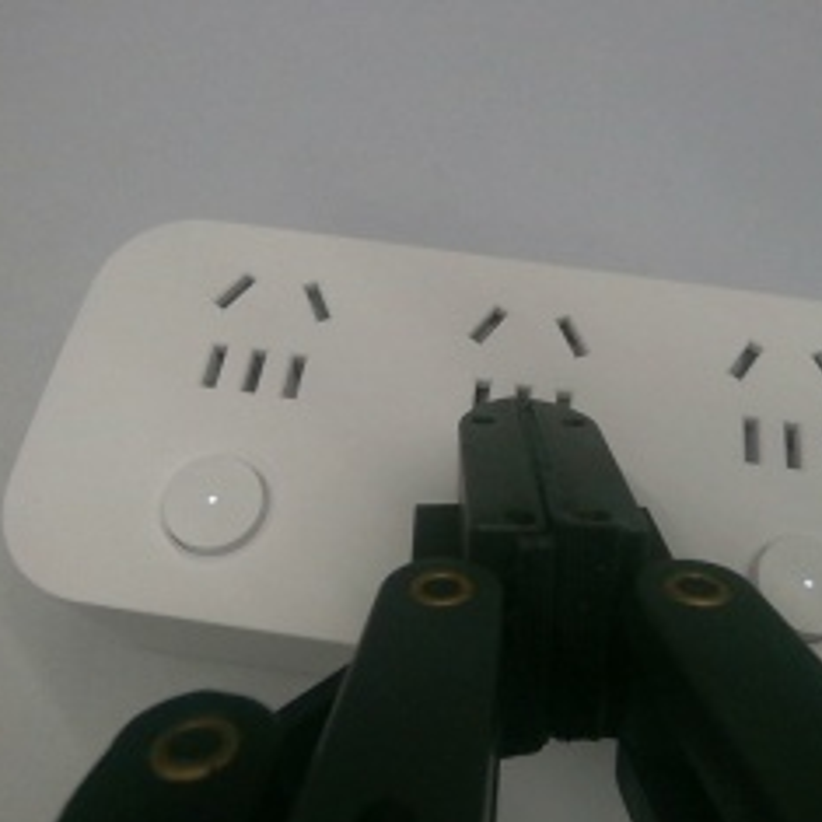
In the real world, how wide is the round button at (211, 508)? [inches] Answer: Roughly 0.6 inches.
